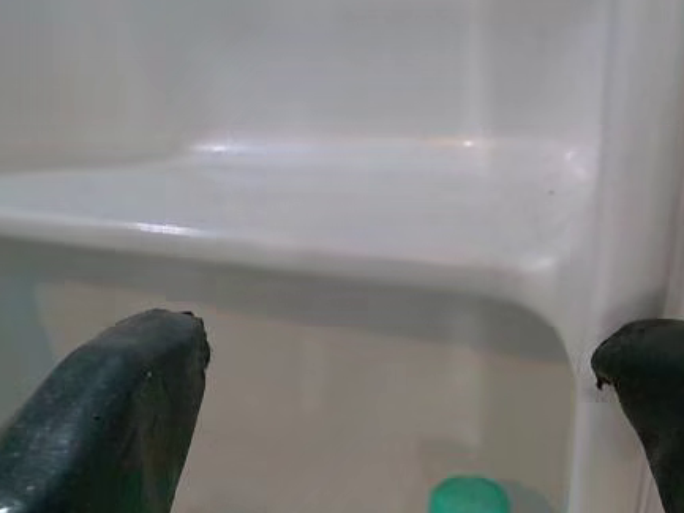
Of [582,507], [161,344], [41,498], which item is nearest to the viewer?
[41,498]

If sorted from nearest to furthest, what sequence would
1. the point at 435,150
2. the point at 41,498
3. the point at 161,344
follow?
1. the point at 41,498
2. the point at 161,344
3. the point at 435,150

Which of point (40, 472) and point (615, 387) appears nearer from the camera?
point (40, 472)

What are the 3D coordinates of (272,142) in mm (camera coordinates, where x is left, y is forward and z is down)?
(22, 207, -36)

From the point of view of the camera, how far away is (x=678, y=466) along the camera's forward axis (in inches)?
3.12

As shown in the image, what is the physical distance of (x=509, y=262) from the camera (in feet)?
0.378

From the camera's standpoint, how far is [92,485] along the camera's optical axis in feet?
0.199

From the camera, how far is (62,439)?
0.197 ft

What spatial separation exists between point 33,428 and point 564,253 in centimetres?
8.7

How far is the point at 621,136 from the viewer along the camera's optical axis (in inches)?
3.84

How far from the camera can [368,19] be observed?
0.180 meters

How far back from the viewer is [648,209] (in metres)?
0.097

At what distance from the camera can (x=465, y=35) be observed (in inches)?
6.69

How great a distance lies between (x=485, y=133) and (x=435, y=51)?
26mm

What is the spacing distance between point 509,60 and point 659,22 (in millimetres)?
78

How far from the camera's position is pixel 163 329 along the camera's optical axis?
0.086 meters

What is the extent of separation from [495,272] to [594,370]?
0.086 feet

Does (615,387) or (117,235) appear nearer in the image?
(615,387)

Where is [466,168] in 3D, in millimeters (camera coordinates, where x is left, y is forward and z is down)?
(-34, 175, -24)

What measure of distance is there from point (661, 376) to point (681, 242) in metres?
0.025

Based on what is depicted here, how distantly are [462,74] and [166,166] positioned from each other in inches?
4.19

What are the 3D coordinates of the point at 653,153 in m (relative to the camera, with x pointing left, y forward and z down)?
(-0.047, 0.095, -0.015)

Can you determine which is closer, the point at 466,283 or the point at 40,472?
the point at 40,472
